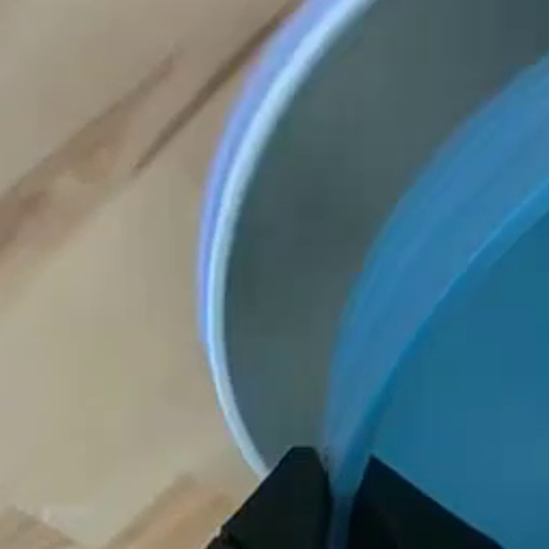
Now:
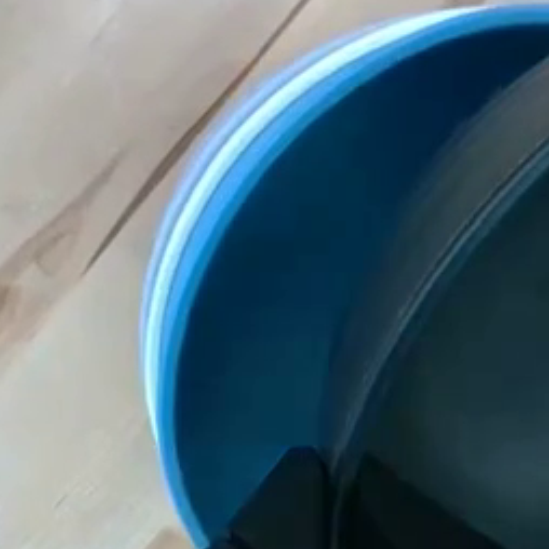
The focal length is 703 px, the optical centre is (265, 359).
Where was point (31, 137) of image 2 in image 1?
[81, 18]
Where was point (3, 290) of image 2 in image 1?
[35, 195]
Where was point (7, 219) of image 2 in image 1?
[46, 111]
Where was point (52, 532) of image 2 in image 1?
[63, 468]
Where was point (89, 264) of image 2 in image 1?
[132, 174]
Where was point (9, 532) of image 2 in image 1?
[17, 464]
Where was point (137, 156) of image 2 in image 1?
[197, 54]
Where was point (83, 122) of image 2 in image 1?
[141, 7]
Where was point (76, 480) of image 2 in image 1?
[94, 414]
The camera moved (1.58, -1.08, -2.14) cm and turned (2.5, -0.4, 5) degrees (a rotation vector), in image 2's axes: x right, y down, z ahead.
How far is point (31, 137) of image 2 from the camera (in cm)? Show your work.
In image 1: (81, 18)
Lens distortion: small
Without the rotation = (81, 18) rotated by (-2.5, 0.4, -5) degrees = (63, 72)
Disparity in y = 72 - 137 = -65 px
Pixels from centre = 72 - 359 = -287 px
Depth = (focal length * move down - pixels from centre * move ahead) / disparity = (703 * (-1.08) - (-287) * (-2.14)) / (-65) = (-759.24 - 614.18) / (-65) = -1373.42 / (-65) = 21.1 cm
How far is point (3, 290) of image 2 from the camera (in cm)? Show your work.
In image 1: (35, 195)
Lens distortion: small
Without the rotation = (35, 195) rotated by (-2.5, 0.4, -5) degrees = (30, 247)
Disparity in y = 247 - 290 = -43 px
Pixels from centre = 247 - 359 = -112 px
Depth = (focal length * move down - pixels from centre * move ahead) / disparity = (703 * (-1.08) - (-112) * (-2.14)) / (-43) = (-759.24 - 239.68) / (-43) = -998.92 / (-43) = 23.2 cm
